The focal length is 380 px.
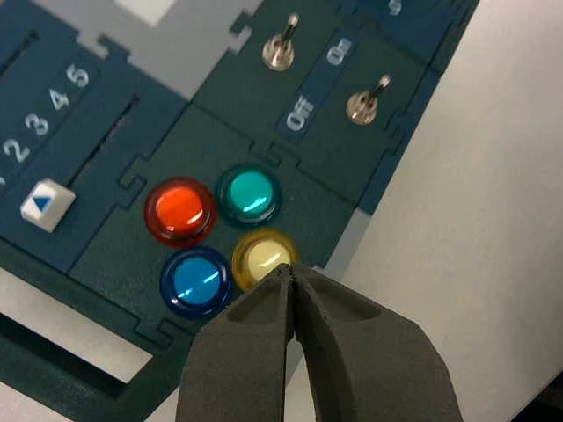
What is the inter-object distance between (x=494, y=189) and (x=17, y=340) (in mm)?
340

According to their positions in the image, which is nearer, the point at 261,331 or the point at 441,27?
the point at 261,331

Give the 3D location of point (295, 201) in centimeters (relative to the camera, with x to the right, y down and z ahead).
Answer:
(0.7, -0.5, 19.1)

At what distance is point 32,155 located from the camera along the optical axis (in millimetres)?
164

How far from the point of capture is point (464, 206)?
1.020 feet

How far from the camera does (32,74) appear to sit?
17.0 centimetres

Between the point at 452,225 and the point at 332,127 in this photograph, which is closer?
the point at 332,127

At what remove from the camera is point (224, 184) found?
17.9 cm

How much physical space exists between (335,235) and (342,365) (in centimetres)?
12.1

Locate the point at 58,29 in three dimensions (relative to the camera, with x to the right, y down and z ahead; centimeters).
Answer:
(-10.7, -8.7, 17.7)

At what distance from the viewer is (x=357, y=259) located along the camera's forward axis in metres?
0.28

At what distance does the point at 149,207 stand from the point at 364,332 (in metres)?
0.12

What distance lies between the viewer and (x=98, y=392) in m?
0.15

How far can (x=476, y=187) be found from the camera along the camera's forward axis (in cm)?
31.7

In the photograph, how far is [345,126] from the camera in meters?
0.20

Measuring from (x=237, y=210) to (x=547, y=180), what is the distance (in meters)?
0.30

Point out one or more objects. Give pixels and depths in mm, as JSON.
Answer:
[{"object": "red button", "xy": [179, 211], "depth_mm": 168}, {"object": "blue button", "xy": [196, 280], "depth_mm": 166}]

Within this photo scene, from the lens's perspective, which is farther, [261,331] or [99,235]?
[99,235]
